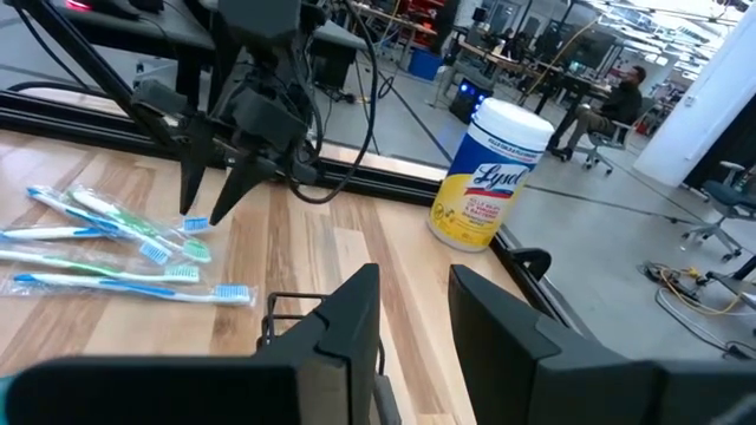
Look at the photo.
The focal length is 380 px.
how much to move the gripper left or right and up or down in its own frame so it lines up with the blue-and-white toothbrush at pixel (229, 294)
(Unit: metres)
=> Left by 0.156 metres; down by 0.149 metres
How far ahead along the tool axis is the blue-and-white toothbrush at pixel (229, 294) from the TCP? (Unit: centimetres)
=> 22.6 centimetres
